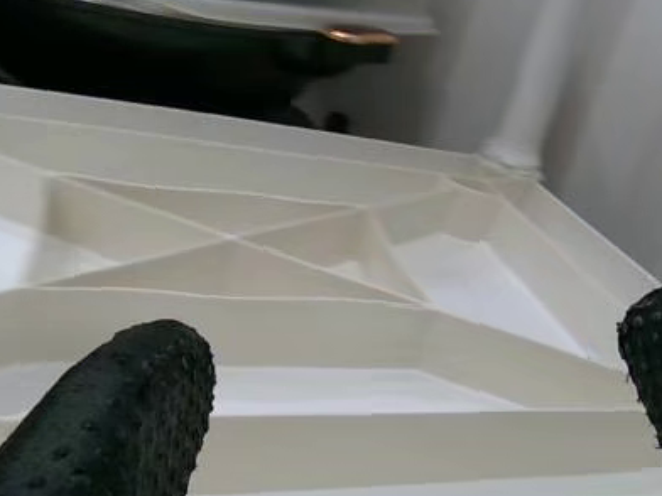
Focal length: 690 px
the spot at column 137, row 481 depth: 73 mm
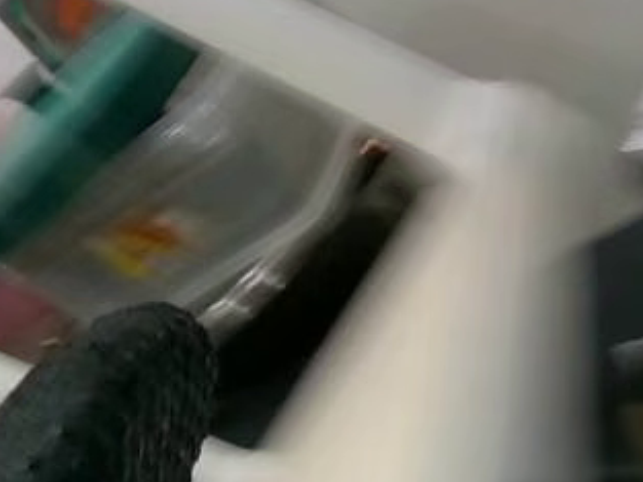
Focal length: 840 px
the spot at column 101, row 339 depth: 83 mm
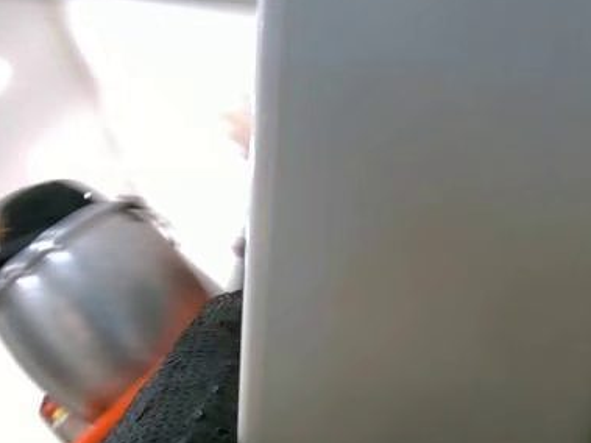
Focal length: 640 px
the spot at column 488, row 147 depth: 57 mm
